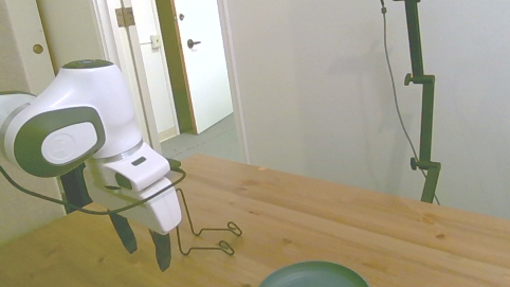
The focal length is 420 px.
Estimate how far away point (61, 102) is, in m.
0.53
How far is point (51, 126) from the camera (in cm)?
50.3
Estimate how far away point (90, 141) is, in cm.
53.9
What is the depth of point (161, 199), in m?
0.59
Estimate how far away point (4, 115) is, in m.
0.54
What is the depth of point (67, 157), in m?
0.52
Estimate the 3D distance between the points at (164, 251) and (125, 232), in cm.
9.4
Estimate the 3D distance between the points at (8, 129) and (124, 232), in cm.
28.3
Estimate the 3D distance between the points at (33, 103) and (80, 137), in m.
0.08
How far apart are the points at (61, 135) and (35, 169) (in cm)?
5.2
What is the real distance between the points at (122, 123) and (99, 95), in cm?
5.1
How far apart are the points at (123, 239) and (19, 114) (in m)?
0.30
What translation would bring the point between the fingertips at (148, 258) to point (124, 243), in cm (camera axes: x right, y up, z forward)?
-4.5, 2.4, 1.0
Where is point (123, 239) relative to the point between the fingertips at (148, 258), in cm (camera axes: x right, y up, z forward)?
-4.6, 3.0, 0.8
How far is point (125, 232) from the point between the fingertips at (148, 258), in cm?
6.0
